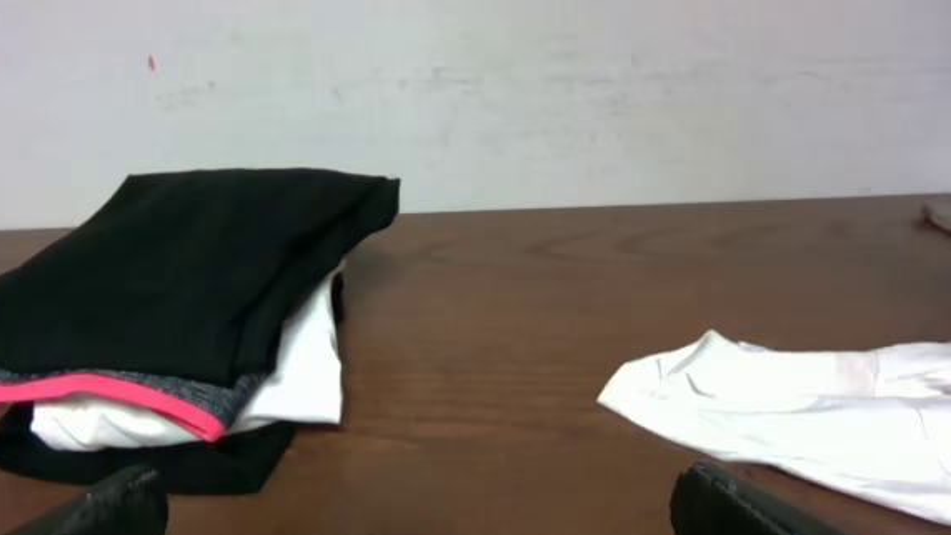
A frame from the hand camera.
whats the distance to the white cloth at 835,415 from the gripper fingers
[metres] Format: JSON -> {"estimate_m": 0.330}
